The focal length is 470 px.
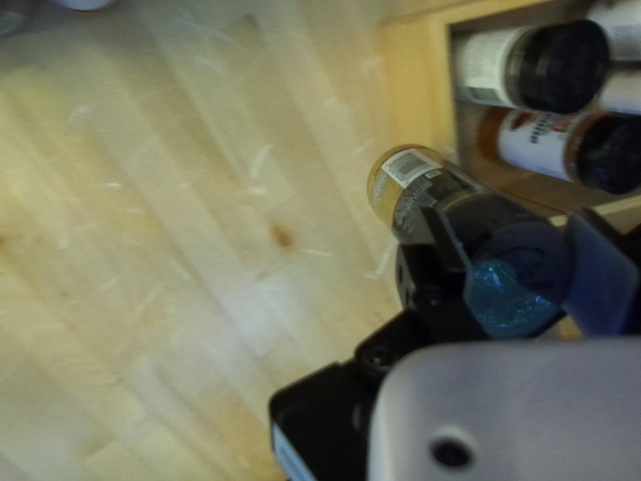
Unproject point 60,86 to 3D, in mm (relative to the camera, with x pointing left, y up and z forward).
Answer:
(142, 85, 254)

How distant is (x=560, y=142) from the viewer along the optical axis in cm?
28.6

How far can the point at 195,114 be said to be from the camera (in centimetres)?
28.3

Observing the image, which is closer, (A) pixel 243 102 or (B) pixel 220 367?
(A) pixel 243 102

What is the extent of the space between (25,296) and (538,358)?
0.295 meters

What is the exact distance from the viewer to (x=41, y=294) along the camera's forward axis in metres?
0.288

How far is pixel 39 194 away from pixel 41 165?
0.057ft

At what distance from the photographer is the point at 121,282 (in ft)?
0.991

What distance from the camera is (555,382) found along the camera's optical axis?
0.082 metres

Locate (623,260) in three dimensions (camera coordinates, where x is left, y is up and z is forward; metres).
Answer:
(-0.083, -0.005, 0.128)

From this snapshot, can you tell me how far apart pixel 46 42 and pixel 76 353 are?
0.190 m

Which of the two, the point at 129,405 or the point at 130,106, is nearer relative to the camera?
the point at 130,106

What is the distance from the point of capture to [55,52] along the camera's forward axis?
0.816 feet

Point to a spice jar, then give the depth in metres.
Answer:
(473, 210), 0.157 metres

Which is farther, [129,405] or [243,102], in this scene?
[129,405]

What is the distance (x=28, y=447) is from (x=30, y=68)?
24.6cm

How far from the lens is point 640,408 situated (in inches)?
2.95

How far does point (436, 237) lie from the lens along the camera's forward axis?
0.152 metres
